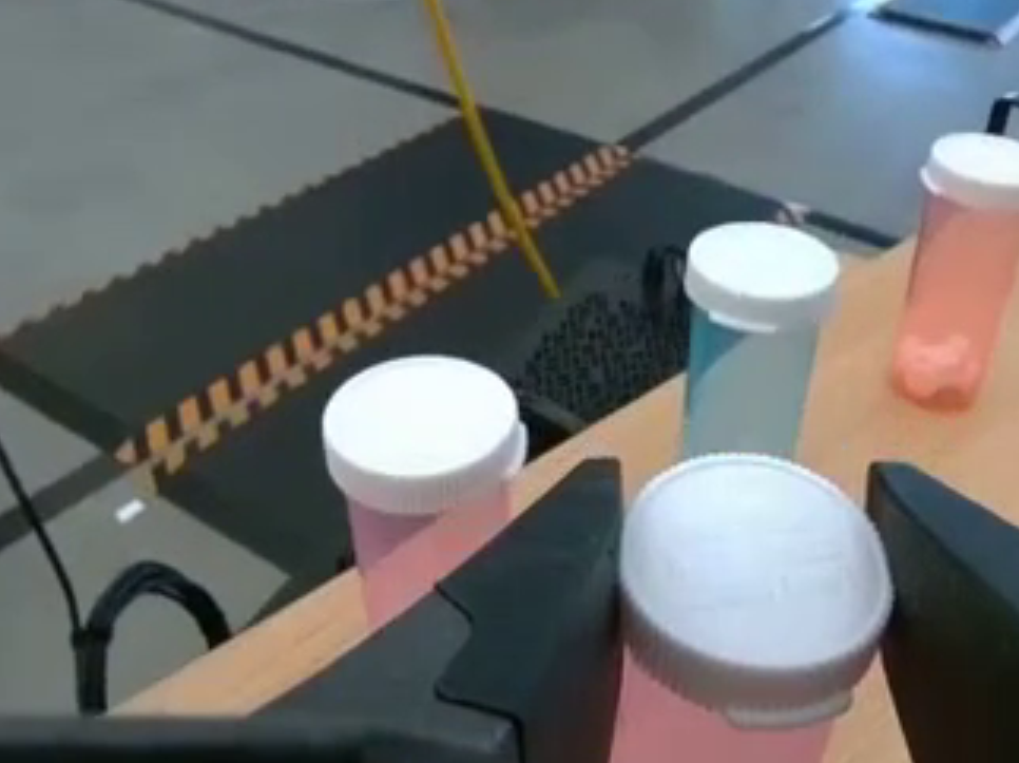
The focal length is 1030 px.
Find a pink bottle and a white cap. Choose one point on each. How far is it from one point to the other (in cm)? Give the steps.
Pink bottle: at (419, 479), depth ≈ 13.2 cm
White cap: at (751, 580), depth ≈ 9.1 cm
Offset across the image ≈ 3.9 cm
Depth offset = 13.2 - 9.1 = 4.1 cm
Total distance = sqrt(offset across the image^2 + depth offset^2) = sqrt(3.9^2 + 4.1^2) = 5.7 cm
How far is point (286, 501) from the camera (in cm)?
155.3
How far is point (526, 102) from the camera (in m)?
2.83
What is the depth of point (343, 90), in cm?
282.3
